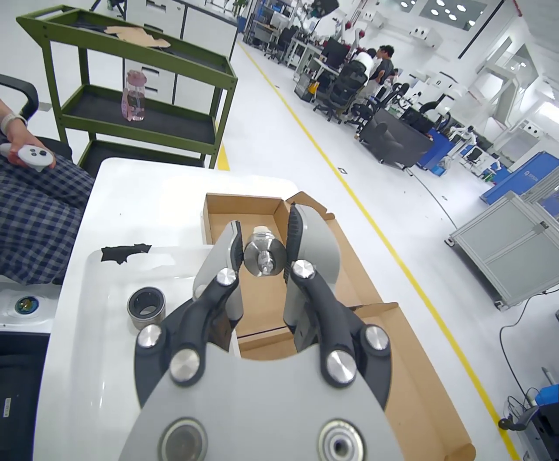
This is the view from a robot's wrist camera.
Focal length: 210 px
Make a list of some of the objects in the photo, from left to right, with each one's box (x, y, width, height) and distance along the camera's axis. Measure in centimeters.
green utility cart: [17, 5, 221, 171]; 89.4 cm
white plastic tray: [64, 245, 147, 216]; 25.9 cm
pink water bottle: [121, 70, 26, 51]; 92.9 cm
open cardboard box: [203, 192, 273, 269]; 36.7 cm
black office chair: [266, 26, 33, 37]; 498.9 cm
black office chair: [313, 61, 55, 63]; 335.3 cm
black office chair: [344, 83, 65, 50]; 373.3 cm

